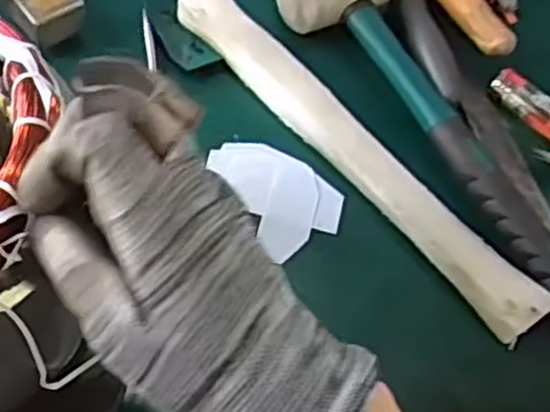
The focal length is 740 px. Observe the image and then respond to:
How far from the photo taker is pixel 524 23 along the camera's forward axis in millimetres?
606

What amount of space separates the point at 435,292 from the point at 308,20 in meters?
0.196

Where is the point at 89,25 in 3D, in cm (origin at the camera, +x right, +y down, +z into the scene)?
(-12.7, -12.3, 51.1)

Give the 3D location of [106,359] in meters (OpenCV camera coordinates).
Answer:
(-0.056, 0.051, 0.241)

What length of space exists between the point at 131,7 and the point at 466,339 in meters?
0.307

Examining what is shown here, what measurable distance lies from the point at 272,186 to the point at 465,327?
0.135m

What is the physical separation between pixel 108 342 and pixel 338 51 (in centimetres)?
34.1

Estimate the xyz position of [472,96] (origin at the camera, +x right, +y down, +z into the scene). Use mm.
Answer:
(119, -66, 521)

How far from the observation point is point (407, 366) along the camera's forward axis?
0.432 metres

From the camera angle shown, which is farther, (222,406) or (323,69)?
(323,69)

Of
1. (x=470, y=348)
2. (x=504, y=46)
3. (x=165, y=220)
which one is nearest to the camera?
(x=165, y=220)

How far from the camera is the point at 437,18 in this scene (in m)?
0.545

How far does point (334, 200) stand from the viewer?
473 millimetres

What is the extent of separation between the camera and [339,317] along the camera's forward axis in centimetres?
44.3

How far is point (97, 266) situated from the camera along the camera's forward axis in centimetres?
24.2

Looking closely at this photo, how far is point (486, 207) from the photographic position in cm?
46.8

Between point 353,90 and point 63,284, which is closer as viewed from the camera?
point 63,284

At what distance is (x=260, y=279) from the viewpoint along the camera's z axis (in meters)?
0.249

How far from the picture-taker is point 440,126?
0.490m

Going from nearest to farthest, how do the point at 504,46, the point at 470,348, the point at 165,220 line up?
the point at 165,220
the point at 470,348
the point at 504,46

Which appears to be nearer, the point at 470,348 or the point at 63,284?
the point at 63,284

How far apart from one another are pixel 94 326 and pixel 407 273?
0.252 m

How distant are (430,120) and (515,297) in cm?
12.0
